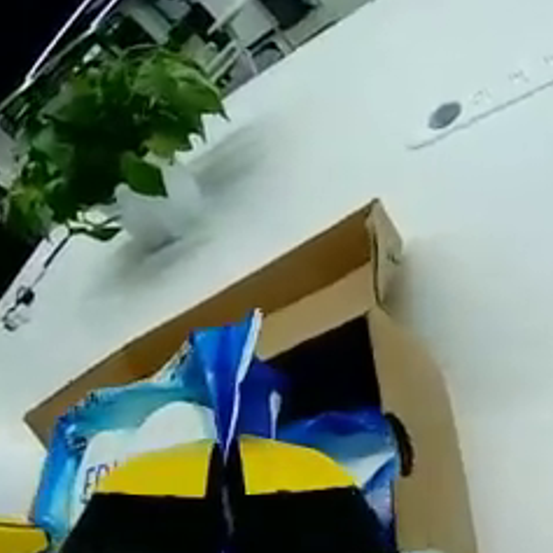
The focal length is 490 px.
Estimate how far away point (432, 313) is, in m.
0.308
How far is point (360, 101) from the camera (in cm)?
62.2
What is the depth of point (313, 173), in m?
0.578
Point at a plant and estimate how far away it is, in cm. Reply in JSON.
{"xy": [124, 110], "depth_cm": 65.9}
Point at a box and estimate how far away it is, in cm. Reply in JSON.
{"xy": [344, 355], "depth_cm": 24.4}
